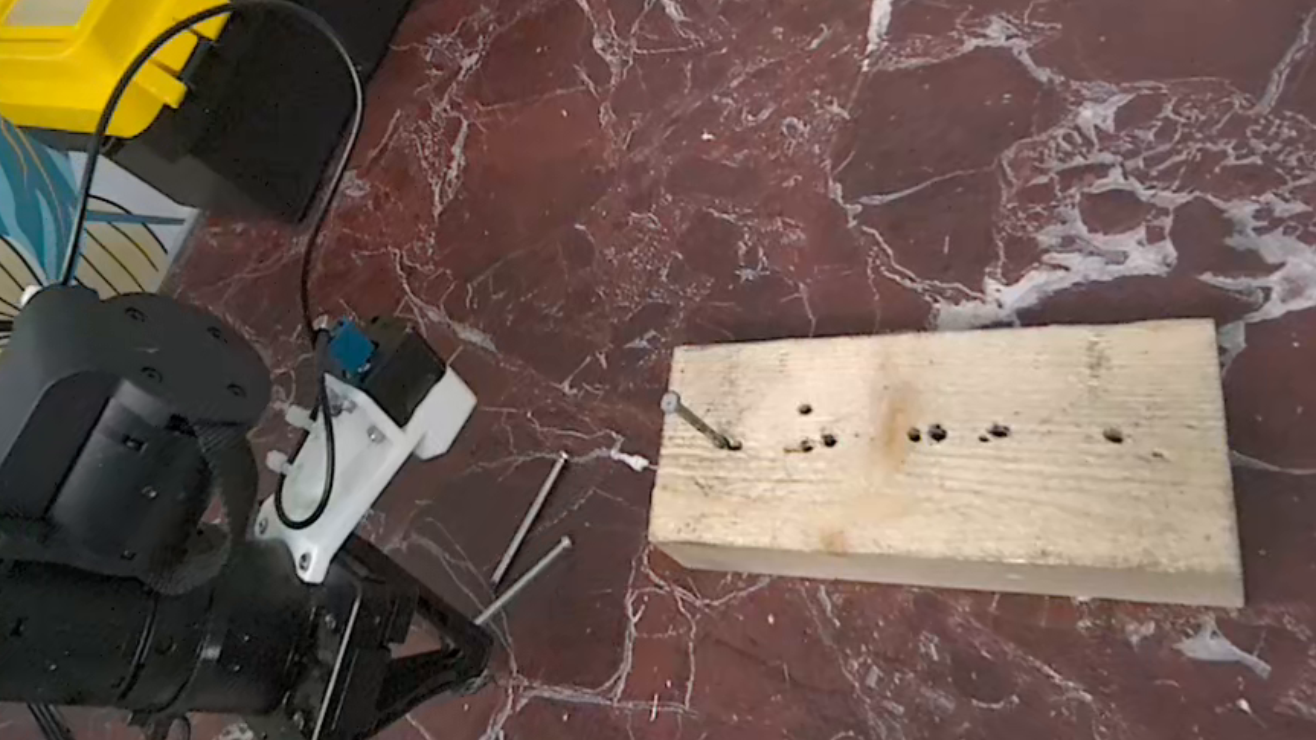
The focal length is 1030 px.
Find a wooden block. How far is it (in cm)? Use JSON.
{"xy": [1023, 461], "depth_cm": 35.4}
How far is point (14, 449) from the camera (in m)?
0.275
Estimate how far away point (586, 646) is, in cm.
44.7
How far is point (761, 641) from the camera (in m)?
0.410
